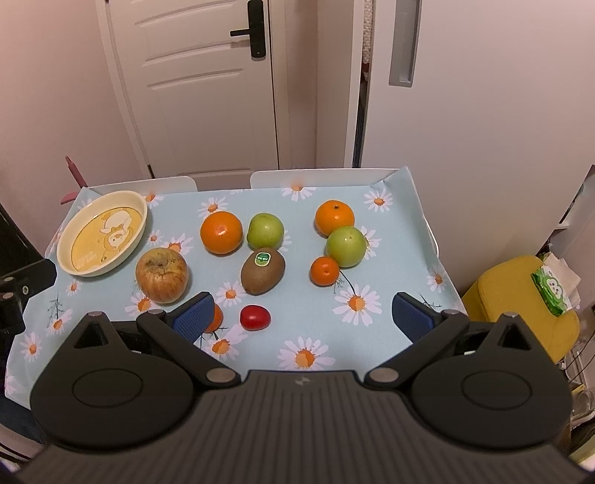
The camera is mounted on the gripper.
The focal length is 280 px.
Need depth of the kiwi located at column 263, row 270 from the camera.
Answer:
approximately 33.5 cm
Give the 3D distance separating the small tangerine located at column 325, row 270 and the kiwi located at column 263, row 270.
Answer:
approximately 7.7 cm
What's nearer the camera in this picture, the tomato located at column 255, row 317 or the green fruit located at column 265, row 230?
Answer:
the tomato
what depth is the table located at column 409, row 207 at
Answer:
approximately 41.7 cm
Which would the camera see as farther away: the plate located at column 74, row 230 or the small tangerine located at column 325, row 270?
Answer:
the plate
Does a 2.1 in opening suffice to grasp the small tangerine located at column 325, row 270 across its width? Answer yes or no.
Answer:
yes
